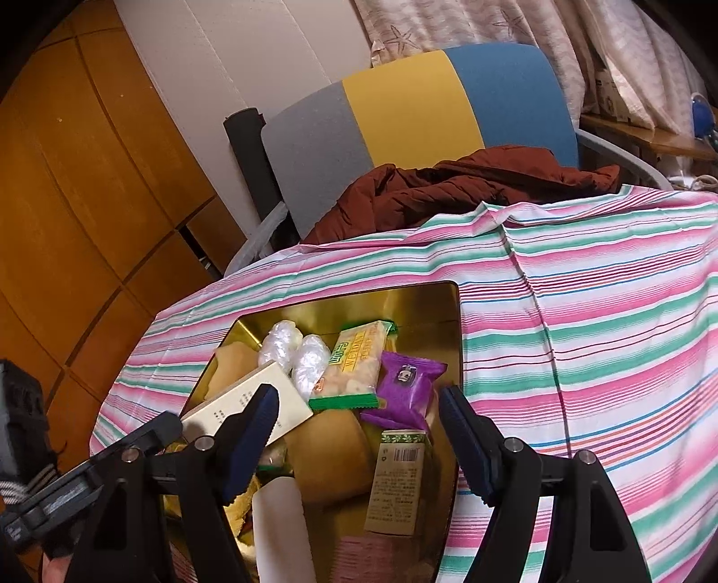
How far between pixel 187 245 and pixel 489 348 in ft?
4.128

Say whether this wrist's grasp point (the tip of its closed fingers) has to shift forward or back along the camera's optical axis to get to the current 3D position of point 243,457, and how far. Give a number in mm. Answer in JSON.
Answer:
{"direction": "back", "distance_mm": 55}

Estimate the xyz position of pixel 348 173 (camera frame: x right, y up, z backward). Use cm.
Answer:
(-2.8, 48.1, -86.2)

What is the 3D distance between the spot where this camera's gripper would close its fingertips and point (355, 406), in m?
0.068

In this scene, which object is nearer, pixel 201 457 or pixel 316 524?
pixel 201 457

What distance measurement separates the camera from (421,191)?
0.474 metres

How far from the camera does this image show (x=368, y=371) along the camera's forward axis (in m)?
0.205

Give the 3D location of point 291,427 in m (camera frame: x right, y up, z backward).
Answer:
(-0.047, -0.081, -0.184)

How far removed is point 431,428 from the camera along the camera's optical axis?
191 millimetres

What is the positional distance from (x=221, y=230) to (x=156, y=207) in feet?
1.348

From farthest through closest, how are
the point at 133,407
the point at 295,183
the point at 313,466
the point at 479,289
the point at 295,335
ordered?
the point at 295,183 → the point at 133,407 → the point at 295,335 → the point at 479,289 → the point at 313,466

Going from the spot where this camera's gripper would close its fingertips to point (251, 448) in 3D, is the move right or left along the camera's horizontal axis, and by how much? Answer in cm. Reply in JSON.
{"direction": "left", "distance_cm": 3.6}

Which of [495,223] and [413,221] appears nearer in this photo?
[495,223]

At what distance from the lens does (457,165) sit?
46.7 centimetres

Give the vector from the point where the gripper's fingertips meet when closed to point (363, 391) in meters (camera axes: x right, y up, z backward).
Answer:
(0.004, -0.018, -0.062)

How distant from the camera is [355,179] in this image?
869 millimetres

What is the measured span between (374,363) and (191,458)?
6.33 inches

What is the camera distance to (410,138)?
745mm

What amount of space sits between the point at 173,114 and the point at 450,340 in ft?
5.411

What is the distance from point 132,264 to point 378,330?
1033 millimetres

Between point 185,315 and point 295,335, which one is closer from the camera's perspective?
point 295,335

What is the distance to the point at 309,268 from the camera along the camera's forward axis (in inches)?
18.16

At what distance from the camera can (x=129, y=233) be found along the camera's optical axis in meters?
0.764

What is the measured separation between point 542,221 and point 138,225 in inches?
49.19

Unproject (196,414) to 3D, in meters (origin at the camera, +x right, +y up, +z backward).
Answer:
(-0.110, -0.069, -0.158)

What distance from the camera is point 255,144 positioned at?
939mm

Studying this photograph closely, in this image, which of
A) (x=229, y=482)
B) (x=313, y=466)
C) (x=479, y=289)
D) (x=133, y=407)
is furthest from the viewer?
(x=133, y=407)
